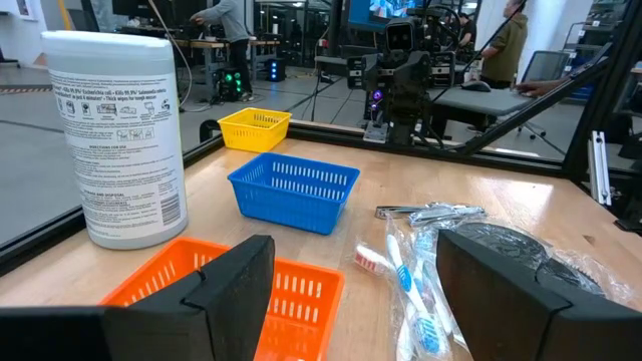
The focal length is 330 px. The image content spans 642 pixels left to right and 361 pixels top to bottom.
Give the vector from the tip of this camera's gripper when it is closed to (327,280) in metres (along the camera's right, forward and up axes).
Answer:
(-0.007, 0.156, -0.059)

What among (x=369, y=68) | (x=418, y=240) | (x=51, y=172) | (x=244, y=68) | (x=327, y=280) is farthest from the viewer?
(x=244, y=68)

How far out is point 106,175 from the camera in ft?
1.035

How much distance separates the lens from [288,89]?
4.016 meters

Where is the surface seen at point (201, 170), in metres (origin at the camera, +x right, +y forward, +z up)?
(-0.213, 0.563, 0.023)

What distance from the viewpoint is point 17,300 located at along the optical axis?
28.2 cm

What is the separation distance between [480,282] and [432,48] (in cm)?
59.0

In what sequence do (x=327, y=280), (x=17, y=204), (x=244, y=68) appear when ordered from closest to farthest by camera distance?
(x=327, y=280) → (x=17, y=204) → (x=244, y=68)

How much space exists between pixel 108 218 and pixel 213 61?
341.0 cm

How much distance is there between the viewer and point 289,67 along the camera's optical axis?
168.76 inches

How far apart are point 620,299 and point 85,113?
56.8 cm

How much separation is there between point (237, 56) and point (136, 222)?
132.30 inches

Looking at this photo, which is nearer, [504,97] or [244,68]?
[504,97]

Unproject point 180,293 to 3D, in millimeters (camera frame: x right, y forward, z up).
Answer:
(-28, 64, -22)

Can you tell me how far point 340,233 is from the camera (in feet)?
1.394

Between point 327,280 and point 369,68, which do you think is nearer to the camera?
point 327,280

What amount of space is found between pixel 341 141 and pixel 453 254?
0.678 metres

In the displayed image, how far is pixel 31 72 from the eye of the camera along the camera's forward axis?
4192 mm

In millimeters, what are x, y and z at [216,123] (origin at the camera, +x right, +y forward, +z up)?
(-225, 679, 126)

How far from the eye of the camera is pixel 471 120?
111.9 centimetres

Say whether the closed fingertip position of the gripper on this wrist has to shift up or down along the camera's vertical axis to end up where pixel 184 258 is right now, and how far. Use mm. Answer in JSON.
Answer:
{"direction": "down", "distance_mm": 46}

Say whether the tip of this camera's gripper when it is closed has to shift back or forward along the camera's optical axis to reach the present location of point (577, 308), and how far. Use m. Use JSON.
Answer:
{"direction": "back", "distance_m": 0.052}

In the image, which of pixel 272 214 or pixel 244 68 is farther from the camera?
pixel 244 68

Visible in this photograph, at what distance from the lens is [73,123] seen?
0.295 meters

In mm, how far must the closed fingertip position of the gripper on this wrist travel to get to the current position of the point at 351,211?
371

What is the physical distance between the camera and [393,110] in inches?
28.10

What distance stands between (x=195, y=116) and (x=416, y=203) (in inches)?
117.72
